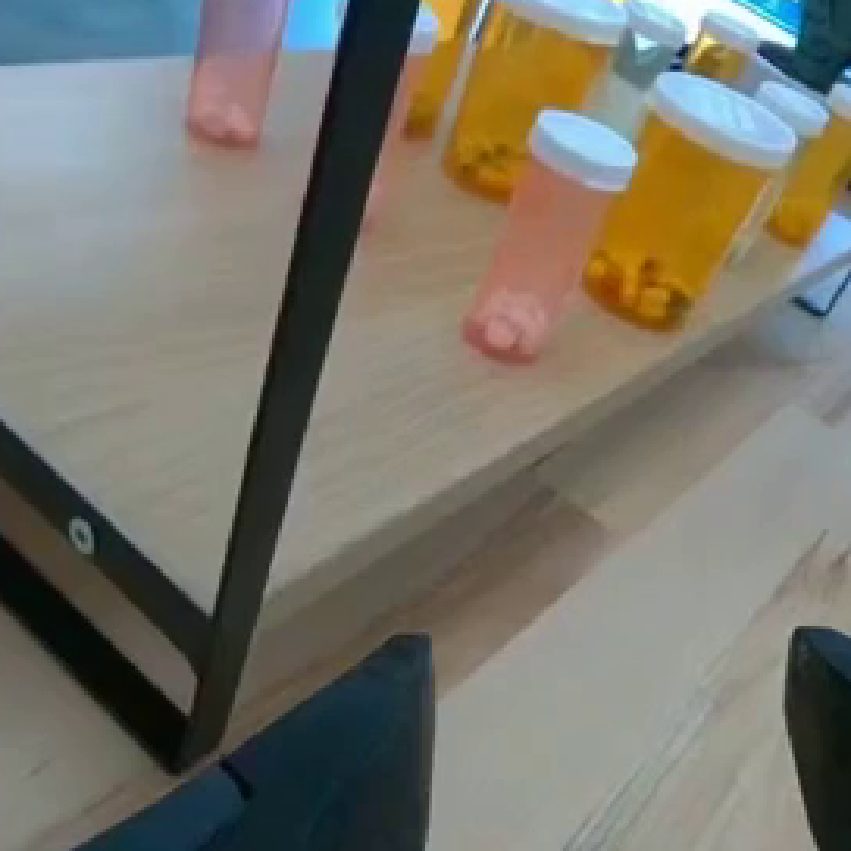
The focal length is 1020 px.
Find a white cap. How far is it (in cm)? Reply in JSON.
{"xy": [711, 114], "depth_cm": 28.9}
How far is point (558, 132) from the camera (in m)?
0.246
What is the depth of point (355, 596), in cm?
25.5
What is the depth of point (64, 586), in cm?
22.2
